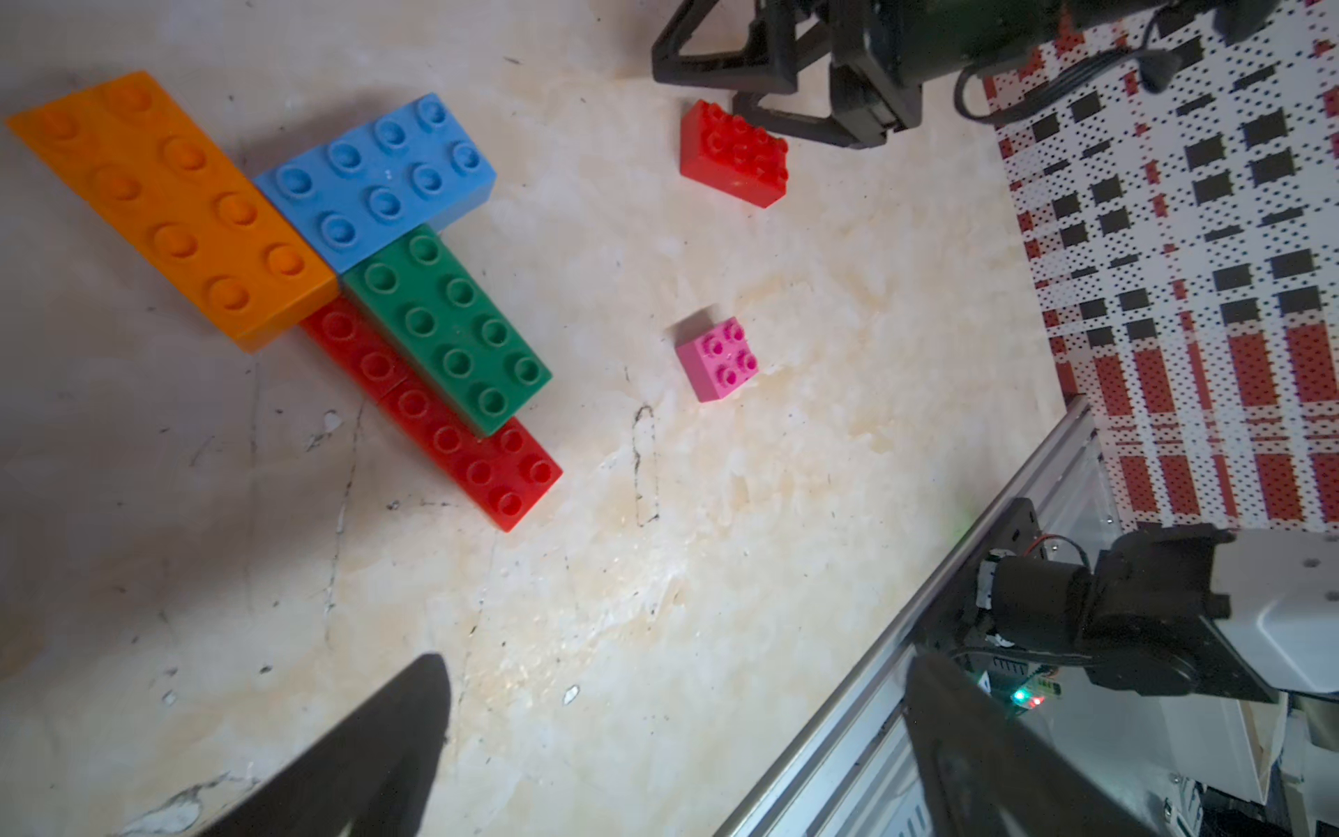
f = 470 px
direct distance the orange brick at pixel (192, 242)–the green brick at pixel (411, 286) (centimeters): 5.2
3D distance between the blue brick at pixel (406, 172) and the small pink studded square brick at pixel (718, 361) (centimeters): 14.9
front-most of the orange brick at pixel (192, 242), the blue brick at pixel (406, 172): orange brick
